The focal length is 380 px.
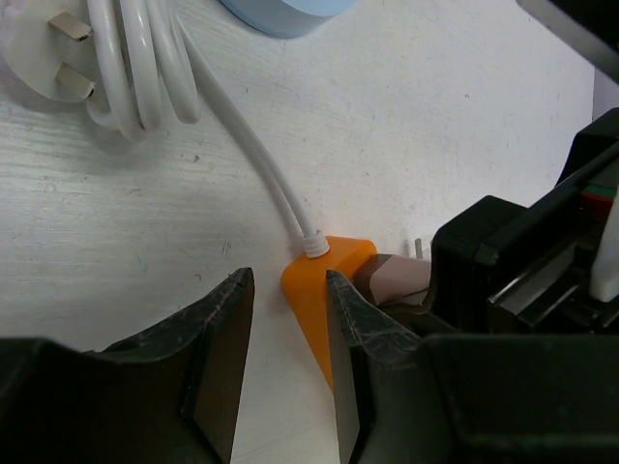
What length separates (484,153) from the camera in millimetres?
363

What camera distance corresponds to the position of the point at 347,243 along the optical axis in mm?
212

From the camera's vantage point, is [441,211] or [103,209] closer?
[103,209]

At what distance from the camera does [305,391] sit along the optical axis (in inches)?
8.95

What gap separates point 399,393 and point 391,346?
0.092 feet

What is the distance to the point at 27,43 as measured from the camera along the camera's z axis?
114mm

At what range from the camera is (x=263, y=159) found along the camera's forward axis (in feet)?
0.656

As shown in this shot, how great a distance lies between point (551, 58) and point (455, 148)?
0.273m

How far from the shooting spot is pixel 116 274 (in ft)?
0.512

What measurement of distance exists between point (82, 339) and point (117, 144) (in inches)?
3.13

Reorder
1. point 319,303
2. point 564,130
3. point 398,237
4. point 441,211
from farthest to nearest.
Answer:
point 564,130 → point 441,211 → point 398,237 → point 319,303

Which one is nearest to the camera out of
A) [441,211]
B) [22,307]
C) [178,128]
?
[22,307]

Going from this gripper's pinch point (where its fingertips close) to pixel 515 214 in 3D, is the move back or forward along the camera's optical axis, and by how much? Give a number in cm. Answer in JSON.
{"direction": "back", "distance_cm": 6.5}

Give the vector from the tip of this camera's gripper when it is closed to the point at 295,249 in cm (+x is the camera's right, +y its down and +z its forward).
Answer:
(0.1, -0.9, 6.8)

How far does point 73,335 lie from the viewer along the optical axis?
14.7cm

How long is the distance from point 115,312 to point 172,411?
0.356 feet

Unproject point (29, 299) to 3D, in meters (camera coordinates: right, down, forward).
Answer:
(-0.100, 0.023, 0.137)

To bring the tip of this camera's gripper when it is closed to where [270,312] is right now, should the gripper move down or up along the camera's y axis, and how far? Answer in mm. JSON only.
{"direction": "down", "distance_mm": 25}

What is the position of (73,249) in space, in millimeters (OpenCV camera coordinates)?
(-89, 5, 145)

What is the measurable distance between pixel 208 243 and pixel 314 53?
0.127 m

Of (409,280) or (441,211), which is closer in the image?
(409,280)

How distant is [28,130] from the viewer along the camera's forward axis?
0.135 m

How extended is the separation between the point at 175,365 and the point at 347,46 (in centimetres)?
22.8

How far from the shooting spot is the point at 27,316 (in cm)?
13.7

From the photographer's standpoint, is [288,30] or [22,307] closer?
[22,307]

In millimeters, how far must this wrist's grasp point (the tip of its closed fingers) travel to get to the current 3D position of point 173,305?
60

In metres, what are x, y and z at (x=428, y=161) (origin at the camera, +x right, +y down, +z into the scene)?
(0.101, -0.059, 0.302)
